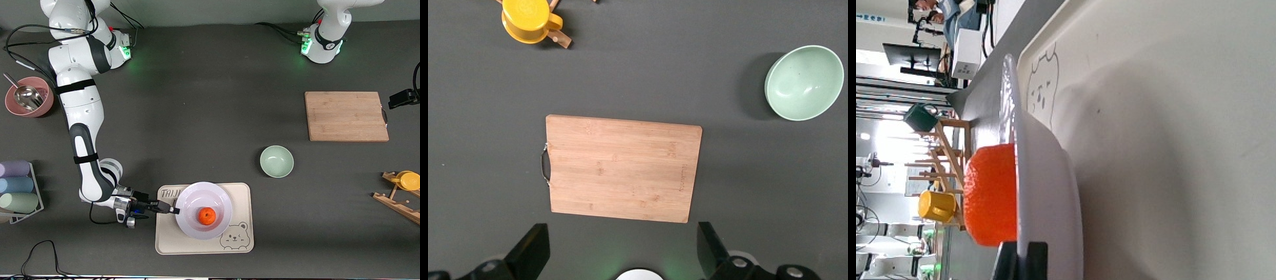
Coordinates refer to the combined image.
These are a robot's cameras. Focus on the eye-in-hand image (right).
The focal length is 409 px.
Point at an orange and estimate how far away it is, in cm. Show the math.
Pixel: (992, 195)
Endpoints: (989, 147), (989, 245)
Span in pixels = 245 - 147 = 98 px
Real span ≈ 5.6 cm
Depth = focal length × real span / span in pixels = 409 × 5.6 / 98 = 23.4 cm
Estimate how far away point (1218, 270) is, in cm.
12.8
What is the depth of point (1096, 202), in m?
0.229
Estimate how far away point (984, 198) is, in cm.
22.1
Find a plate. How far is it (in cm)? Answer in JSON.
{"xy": [1055, 190], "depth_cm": 18.0}
